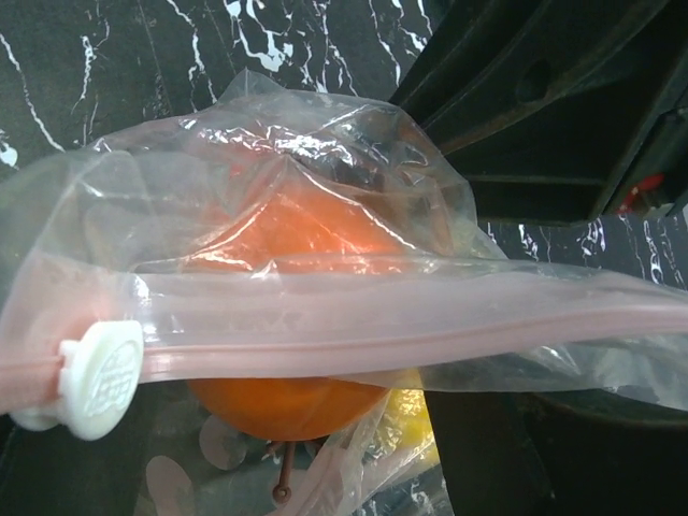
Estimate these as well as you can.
<question>Between the spot at pixel column 170, row 397 and the spot at pixel column 553, row 79, which is at greater depth?</question>
<answer>The spot at pixel column 170, row 397 is farther.</answer>
<question>Calculate the distance from the spot at pixel column 553, row 79 to the spot at pixel column 170, row 397.</question>
<answer>Approximately 170 mm.</answer>
<question>what is distance of the spot at pixel column 127, row 472 to the camera</question>
<answer>107 mm.</answer>
<question>Along the optical axis, what's the offset from the spot at pixel column 234, row 52 to the spot at pixel column 503, row 226?</question>
<answer>That's about 127 mm.</answer>
